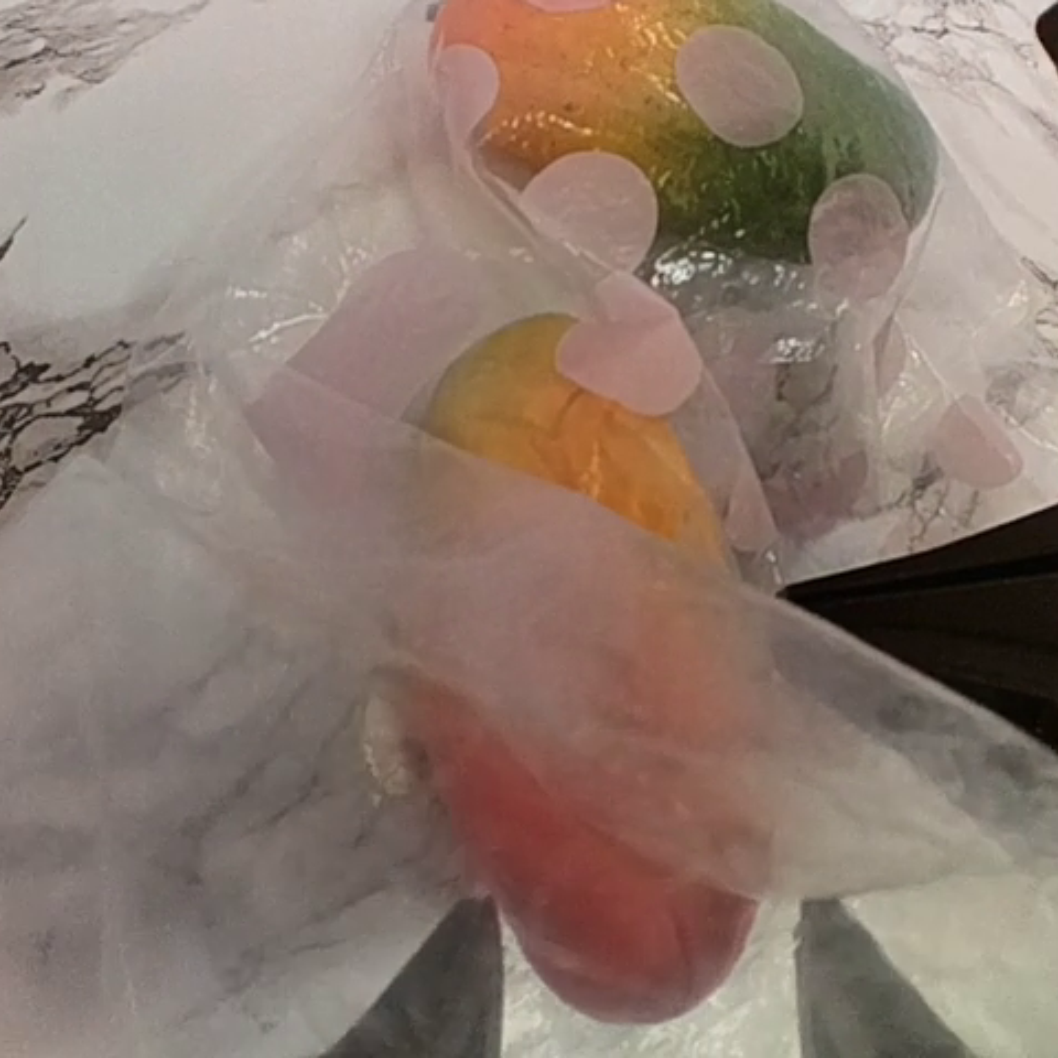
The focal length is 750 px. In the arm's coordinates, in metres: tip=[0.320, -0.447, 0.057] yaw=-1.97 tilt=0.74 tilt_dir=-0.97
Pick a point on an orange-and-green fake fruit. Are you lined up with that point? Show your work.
Orange-and-green fake fruit: at (743, 111)
Spot straight below the gripper: (634, 922)
Gap right in the image: about 0.019 m
Gap up in the image: about 0.136 m
Image right, in the arm's axes = (cos(yaw), sin(yaw)) = (cos(-1.97), sin(-1.97)) = (-0.389, -0.921)
Image up, in the arm's axes = (-sin(yaw), cos(yaw)) = (0.921, -0.389)
Move = gap right * image right + gap up * image up = 0.019 * (-0.389, -0.921) + 0.136 * (0.921, -0.389) = (0.118, -0.070) m
Goal = tip + move = (0.320, -0.447) + (0.118, -0.070) = (0.438, -0.517) m
Length of the move = sqrt(0.118^2 + (-0.070)^2) = 0.137 m
Lined up (within 0.02 m)? 0.137 >= 0.02, so no
